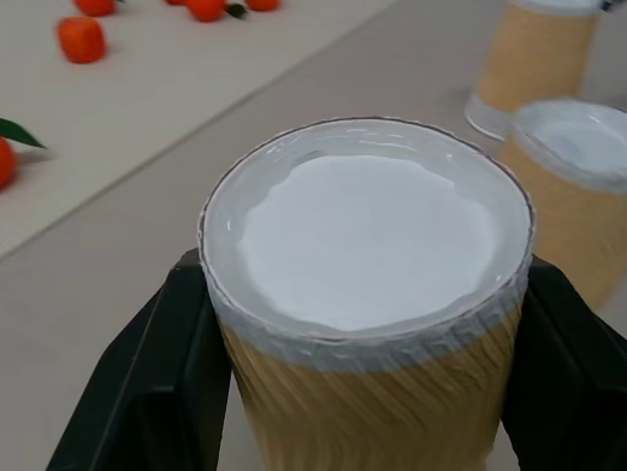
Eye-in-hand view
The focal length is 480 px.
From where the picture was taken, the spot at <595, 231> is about 18.2 cm away.
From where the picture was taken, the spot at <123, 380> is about 6.1 cm away.
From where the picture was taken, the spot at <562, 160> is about 17.2 cm away.
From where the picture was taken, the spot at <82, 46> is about 39.2 cm away.
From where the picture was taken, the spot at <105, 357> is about 6.5 cm away.
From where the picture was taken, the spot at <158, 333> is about 6.7 cm away.
